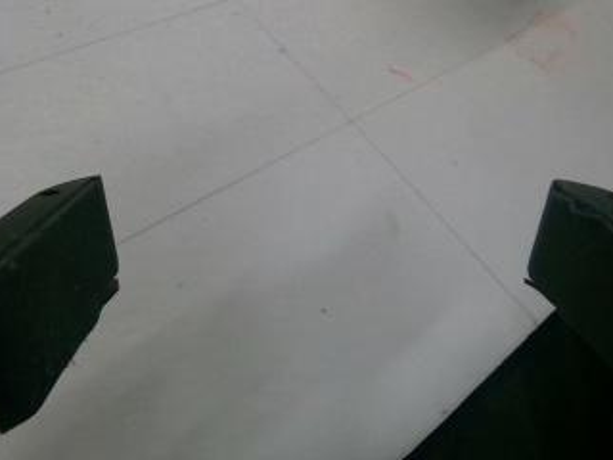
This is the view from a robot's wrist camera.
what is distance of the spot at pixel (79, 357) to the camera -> 11.9cm.
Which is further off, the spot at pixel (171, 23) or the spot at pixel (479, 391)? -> The spot at pixel (171, 23).
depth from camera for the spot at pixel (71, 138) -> 15.4cm.
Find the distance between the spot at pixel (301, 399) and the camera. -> 12.4cm.
